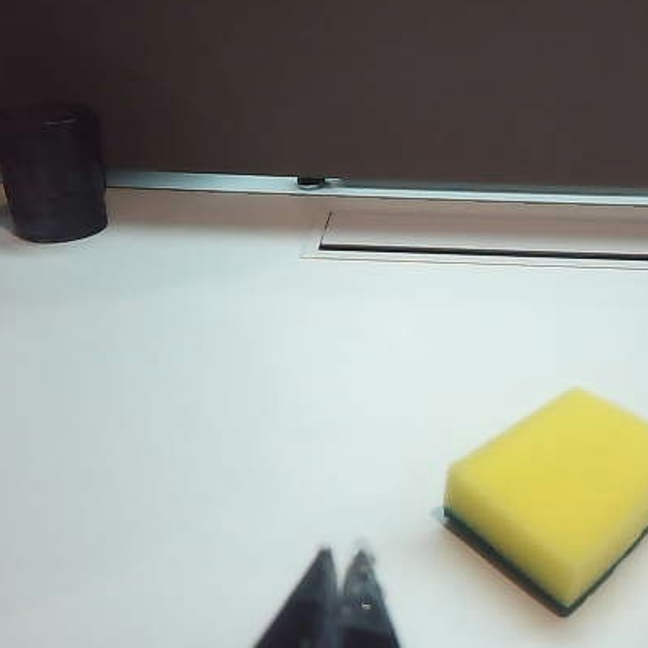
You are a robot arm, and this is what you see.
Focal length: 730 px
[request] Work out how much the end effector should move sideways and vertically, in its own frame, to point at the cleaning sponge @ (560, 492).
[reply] right 6.9 cm, then down 14.5 cm
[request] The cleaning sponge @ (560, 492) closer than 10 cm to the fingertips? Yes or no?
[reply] no
